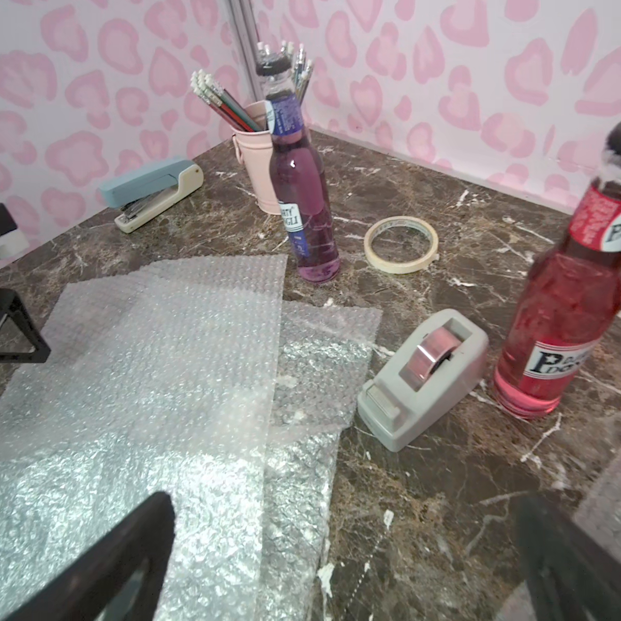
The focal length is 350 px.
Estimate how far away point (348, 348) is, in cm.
35.8
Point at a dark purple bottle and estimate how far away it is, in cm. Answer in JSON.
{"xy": [296, 169], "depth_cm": 32.0}
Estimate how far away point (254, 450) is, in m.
0.305
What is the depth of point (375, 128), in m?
0.620
